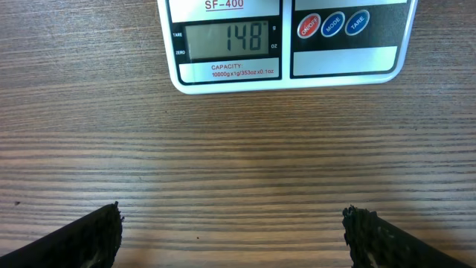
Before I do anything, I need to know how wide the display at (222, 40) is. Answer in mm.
19 millimeters

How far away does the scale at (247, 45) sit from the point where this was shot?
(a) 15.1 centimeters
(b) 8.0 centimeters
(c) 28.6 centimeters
a

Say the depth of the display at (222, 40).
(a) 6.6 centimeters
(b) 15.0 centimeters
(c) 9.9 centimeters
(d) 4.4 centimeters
b

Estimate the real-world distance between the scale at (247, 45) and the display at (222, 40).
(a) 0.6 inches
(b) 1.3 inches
a

